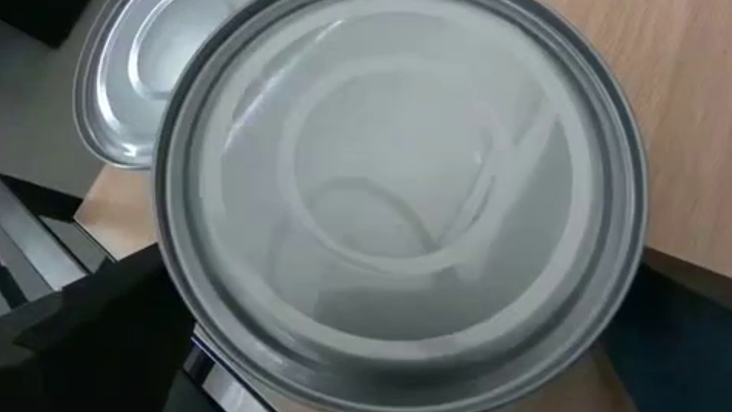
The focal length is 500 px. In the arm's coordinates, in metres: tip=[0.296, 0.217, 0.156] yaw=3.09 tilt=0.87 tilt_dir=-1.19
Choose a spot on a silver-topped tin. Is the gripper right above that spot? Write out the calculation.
Silver-topped tin: pixel (400, 172)
Spot straight below the gripper: (393, 248)
Offset right in the picture ~ 0.012 m
Offset up in the picture ~ 0.006 m
Picture right, in the arm's axes = (cos(yaw), sin(yaw)) = (cos(3.09), sin(3.09)) = (-0.999, 0.052)
Picture up, in the arm's axes = (-sin(yaw), cos(yaw)) = (-0.052, -0.999)
Move = offset right * picture right + offset up * picture up = 0.012 * (-0.999, 0.052) + 0.006 * (-0.052, -0.999) = (-0.012, -0.005) m
Target = tip + move = (0.296, 0.217) + (-0.012, -0.005) = (0.284, 0.212) m
Distance to move = sqrt((-0.012)**2 + (-0.005)**2) = 0.013 m
Lined up (within 0.02 m)? 0.013 < 0.02, so yes
